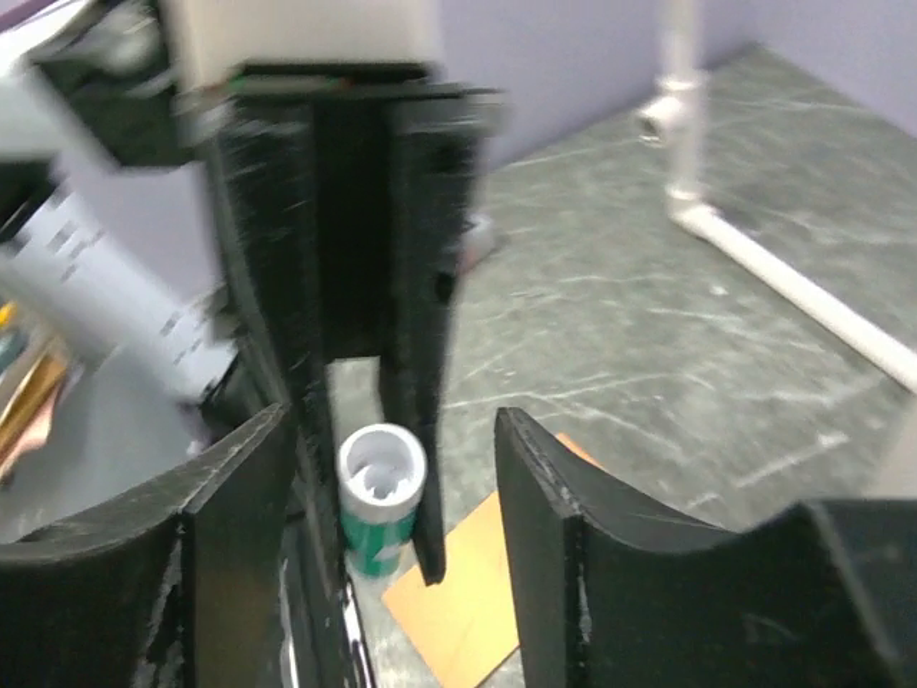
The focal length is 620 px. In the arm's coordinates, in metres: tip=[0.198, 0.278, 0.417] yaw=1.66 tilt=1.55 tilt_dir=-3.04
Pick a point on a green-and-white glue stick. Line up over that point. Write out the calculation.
Green-and-white glue stick: pixel (381, 457)
Spot straight below the gripper: (397, 419)
Offset right in the image: about -0.004 m
Offset up in the image: about -0.009 m
Image right, in the arm's axes = (cos(yaw), sin(yaw)) = (cos(1.66), sin(1.66)) = (-0.089, 0.996)
Image up, in the arm's axes = (-sin(yaw), cos(yaw)) = (-0.996, -0.089)
Move = offset right * image right + offset up * image up = -0.004 * (-0.089, 0.996) + (-0.009) * (-0.996, -0.089) = (0.009, -0.003) m
Target = tip + move = (0.198, 0.278) + (0.009, -0.003) = (0.207, 0.275) m
Length of the move = sqrt(0.009^2 + (-0.003)^2) = 0.009 m
Lined up before moving (within 0.02 m)? 0.009 < 0.02, so yes
